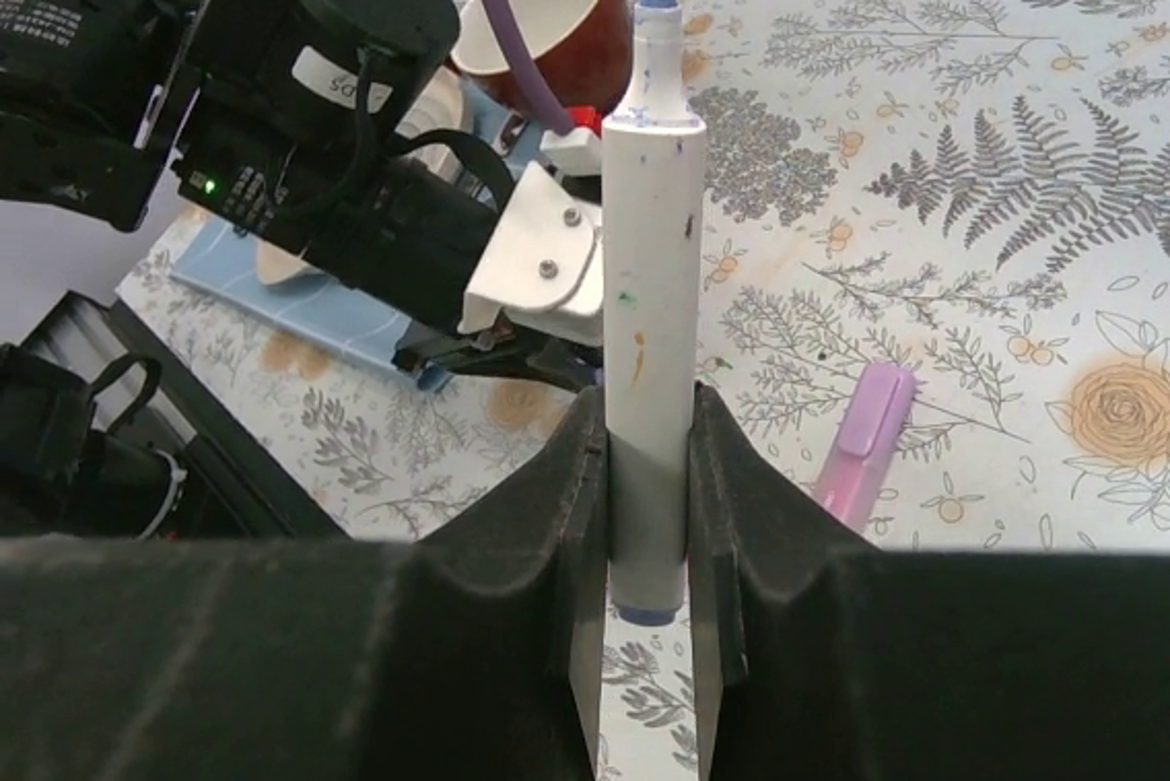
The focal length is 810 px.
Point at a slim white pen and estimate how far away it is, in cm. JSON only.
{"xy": [651, 132], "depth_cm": 9.5}
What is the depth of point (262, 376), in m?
0.548
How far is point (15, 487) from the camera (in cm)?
41.4
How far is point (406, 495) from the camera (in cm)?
44.1
